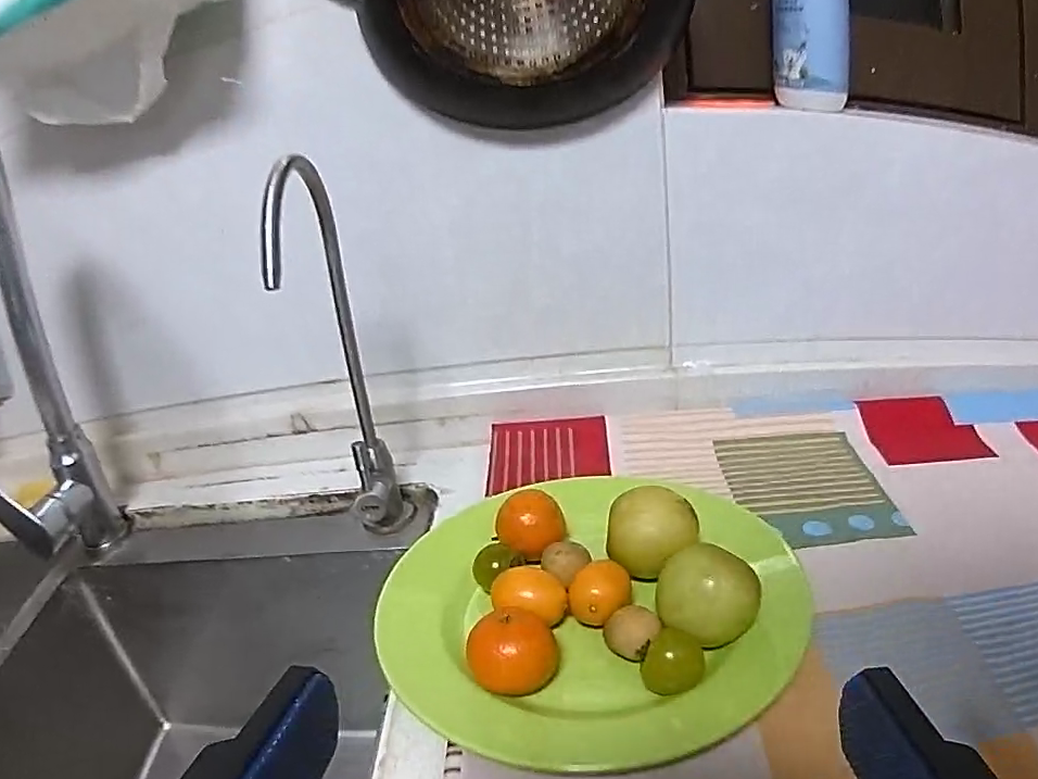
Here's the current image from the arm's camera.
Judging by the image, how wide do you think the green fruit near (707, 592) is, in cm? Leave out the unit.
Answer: 5.0
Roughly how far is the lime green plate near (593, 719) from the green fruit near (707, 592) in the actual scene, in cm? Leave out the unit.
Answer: 7.6
